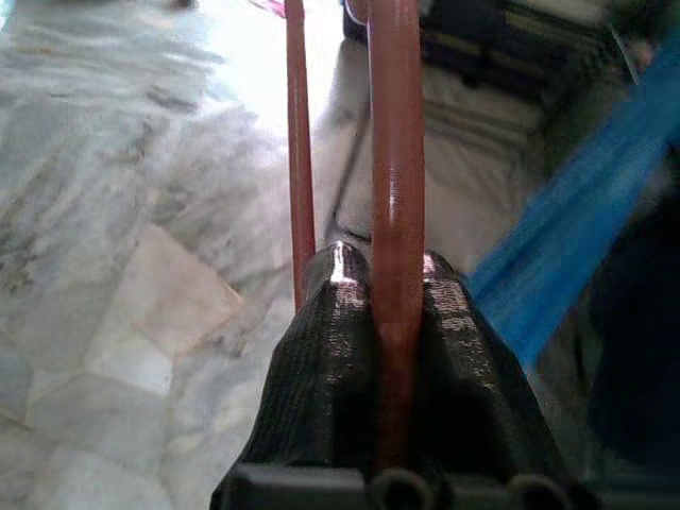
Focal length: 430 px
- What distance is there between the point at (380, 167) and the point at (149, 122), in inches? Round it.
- 54 inches
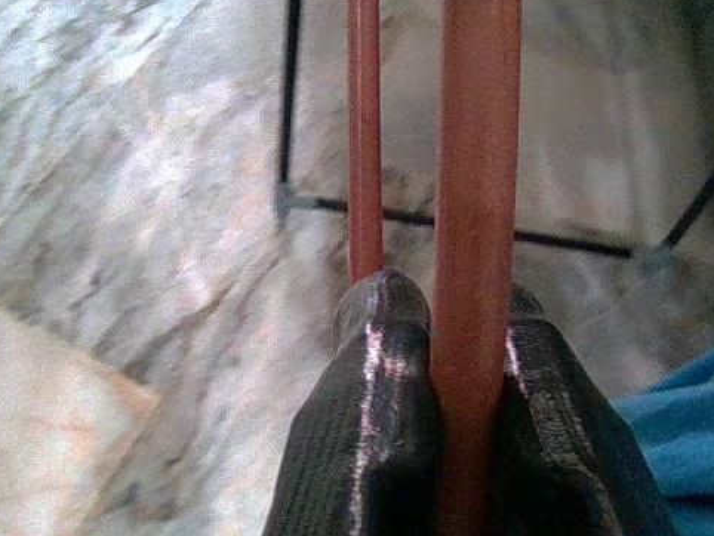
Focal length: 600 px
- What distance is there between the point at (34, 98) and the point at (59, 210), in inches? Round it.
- 7 inches
